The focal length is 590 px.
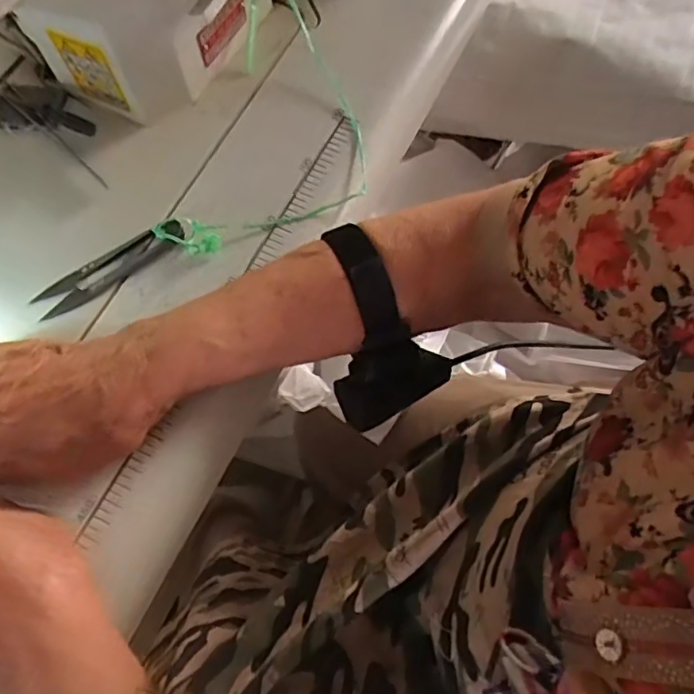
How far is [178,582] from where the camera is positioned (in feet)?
2.500

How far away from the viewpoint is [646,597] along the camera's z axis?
0.249m

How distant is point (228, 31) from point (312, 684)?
497 millimetres

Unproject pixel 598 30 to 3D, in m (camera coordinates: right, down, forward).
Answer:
(0.262, -0.330, 0.615)

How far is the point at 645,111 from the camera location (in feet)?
1.977

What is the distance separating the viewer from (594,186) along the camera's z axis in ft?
0.909

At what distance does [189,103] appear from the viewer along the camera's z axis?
0.409m

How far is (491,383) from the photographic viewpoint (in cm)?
54.0

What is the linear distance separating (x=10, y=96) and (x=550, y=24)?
1.691 ft

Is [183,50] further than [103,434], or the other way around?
[183,50]

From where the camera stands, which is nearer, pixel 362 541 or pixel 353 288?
pixel 353 288

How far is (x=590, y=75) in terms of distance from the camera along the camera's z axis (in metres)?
0.614

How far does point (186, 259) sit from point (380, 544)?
0.284m

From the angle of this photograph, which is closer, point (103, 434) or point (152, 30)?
point (103, 434)

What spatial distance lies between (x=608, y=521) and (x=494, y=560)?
4.96 inches

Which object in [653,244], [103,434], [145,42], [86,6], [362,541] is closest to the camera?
[653,244]

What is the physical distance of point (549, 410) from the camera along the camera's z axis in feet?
1.564

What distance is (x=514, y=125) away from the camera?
0.660m

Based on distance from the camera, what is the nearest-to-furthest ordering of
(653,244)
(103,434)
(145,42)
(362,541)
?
(653,244)
(103,434)
(145,42)
(362,541)

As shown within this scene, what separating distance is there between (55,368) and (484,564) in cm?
29.3

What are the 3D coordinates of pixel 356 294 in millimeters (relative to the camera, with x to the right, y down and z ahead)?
(5, -29, 325)

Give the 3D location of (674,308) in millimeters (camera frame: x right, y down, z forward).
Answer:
(139, -16, 249)

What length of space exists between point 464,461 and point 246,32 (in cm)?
36.6
